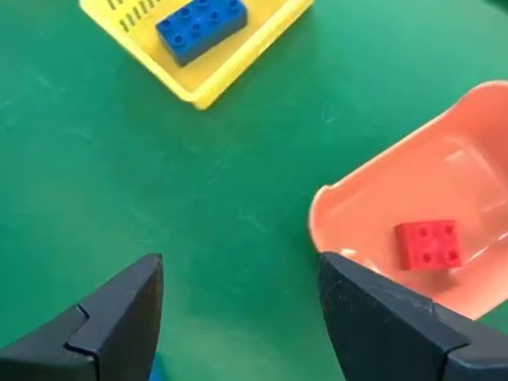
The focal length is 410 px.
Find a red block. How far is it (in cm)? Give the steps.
Location: (428, 238)
Endpoints: (425, 220), (431, 270)
Apparent size = √((431 - 425)² + (270 - 220)²) = 50 px
Real size ≈ 3.2 cm
Distance = focal length × real size / apparent size = 410 × 3.2 / 50 = 26.2 cm
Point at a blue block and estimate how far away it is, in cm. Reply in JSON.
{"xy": [212, 16], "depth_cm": 29.8}
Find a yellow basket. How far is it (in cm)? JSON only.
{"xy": [128, 8], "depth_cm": 30.2}
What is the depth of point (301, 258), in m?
0.289
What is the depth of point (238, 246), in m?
0.294
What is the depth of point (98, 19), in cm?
26.9
